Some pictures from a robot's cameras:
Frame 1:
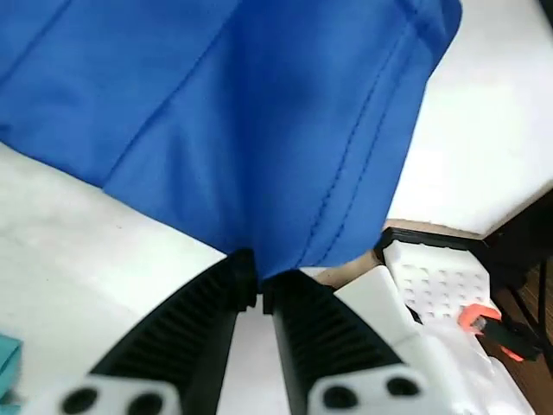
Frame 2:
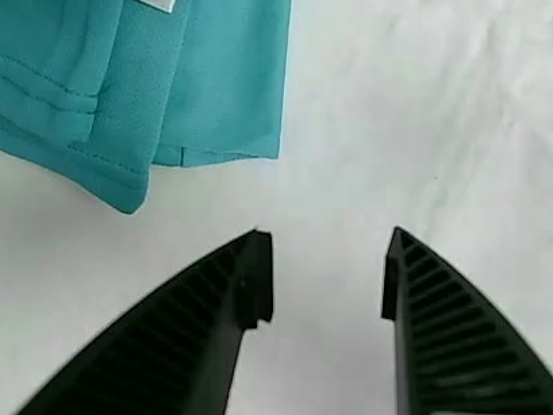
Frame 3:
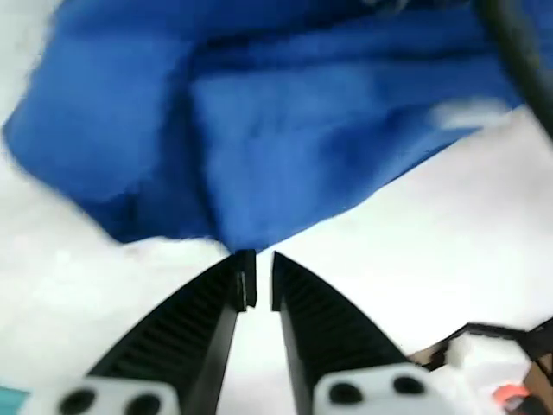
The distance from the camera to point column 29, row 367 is 20 centimetres.
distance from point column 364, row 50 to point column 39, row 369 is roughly 21 centimetres
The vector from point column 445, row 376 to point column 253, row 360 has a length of 13 centimetres.
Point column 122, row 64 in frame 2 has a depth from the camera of 19 centimetres.
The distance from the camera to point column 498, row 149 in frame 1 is 19 centimetres.
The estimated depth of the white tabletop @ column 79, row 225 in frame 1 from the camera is 20 centimetres.
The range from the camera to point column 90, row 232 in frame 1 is 20 centimetres.
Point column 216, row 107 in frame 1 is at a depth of 16 centimetres.
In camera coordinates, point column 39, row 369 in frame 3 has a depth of 20 centimetres.
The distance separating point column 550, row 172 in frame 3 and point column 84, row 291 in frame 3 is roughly 21 centimetres.
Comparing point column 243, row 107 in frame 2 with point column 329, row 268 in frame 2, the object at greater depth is point column 329, row 268 in frame 2.
